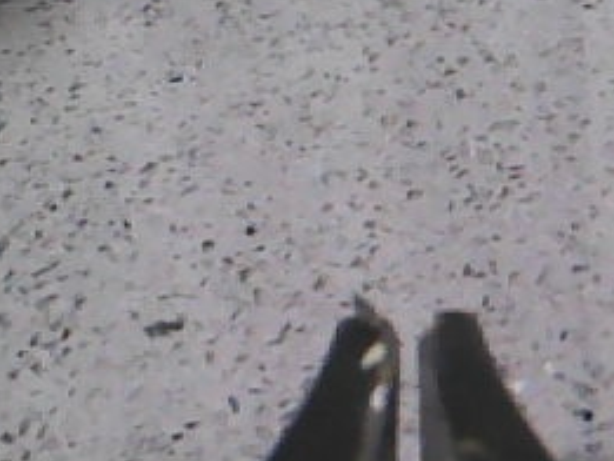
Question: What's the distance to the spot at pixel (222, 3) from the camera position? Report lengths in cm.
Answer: around 25.0 cm

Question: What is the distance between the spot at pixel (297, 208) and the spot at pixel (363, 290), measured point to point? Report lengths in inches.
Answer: around 0.9 in

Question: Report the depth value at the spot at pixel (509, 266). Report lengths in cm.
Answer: around 18.2 cm

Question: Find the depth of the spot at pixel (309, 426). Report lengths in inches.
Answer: around 3.7 in

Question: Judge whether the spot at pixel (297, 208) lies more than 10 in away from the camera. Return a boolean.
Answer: false

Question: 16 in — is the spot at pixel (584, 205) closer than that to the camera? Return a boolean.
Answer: true

